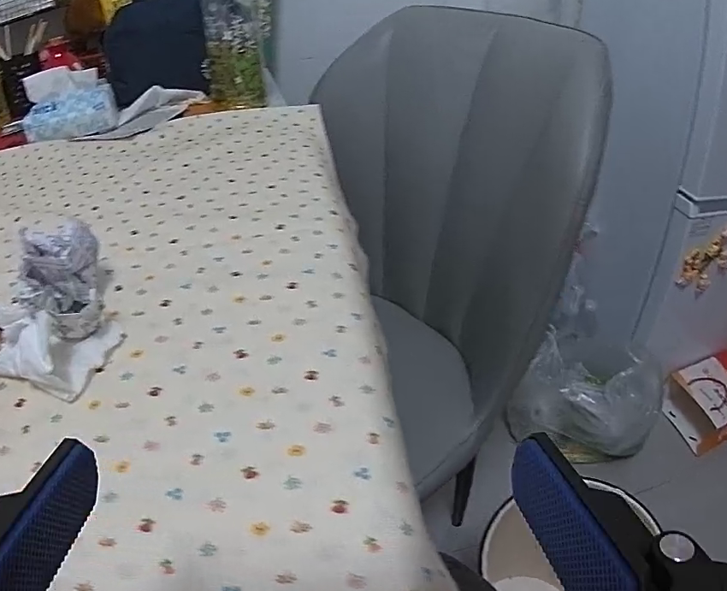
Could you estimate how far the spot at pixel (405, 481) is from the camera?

About 9.7 in.

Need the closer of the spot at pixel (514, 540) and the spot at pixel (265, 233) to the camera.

The spot at pixel (265, 233).

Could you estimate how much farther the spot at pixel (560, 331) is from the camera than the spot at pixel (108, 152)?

About 21.9 in.

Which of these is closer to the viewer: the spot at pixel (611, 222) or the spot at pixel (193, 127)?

The spot at pixel (193, 127).

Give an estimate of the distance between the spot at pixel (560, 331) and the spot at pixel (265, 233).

About 36.2 in.

